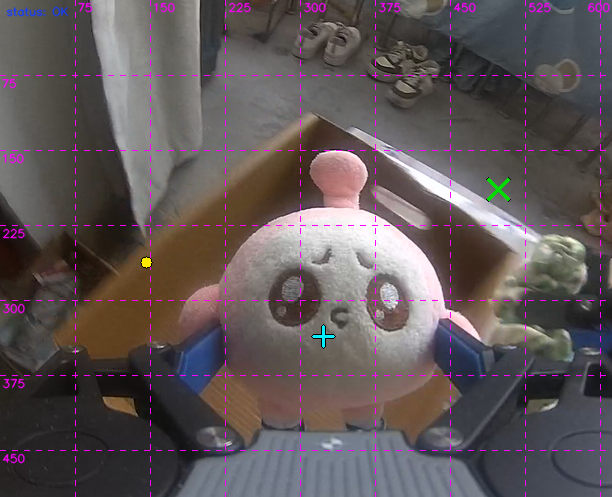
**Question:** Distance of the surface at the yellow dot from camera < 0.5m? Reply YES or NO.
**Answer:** YES

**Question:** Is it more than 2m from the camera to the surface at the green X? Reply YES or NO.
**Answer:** NO

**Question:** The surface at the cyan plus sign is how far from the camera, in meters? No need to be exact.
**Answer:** ~0.12m

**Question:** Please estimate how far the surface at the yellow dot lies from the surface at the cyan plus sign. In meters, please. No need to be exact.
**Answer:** ~0.26m

